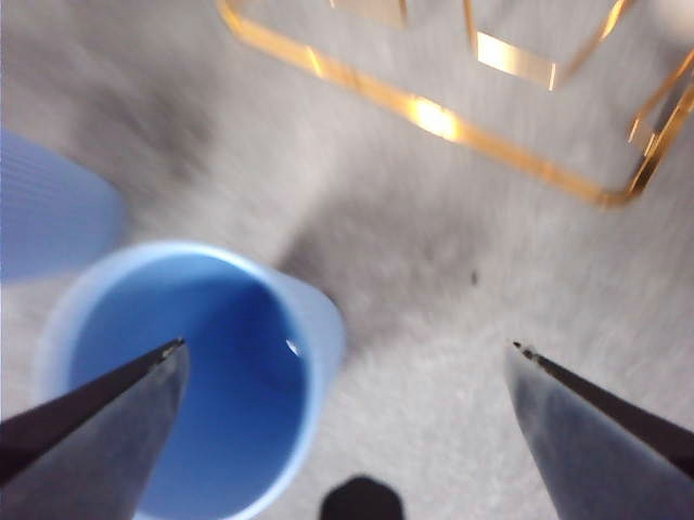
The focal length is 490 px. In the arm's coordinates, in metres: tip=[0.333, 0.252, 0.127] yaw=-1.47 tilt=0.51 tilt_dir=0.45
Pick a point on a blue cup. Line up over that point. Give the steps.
Blue cup: pixel (264, 335)
Spot straight below the gripper: (394, 334)
Offset right in the picture ≈ -0.065 m
Offset up in the picture ≈ -0.001 m
Picture right, in the arm's axes = (cos(yaw), sin(yaw)) = (cos(-1.47), sin(-1.47)) = (0.101, -0.995)
Picture up, in the arm's axes = (-sin(yaw), cos(yaw)) = (0.995, 0.101)
Move = offset right * picture right + offset up * picture up = -0.065 * (0.101, -0.995) + (-0.001) * (0.995, 0.101) = (-0.008, 0.065) m
Target = tip + move = (0.333, 0.252) + (-0.008, 0.065) = (0.325, 0.317) m
Distance to move = sqrt((-0.008)^2 + 0.065^2) = 0.065 m
Lined up to begin with (within 0.02 m)? 0.065 >= 0.02, so no
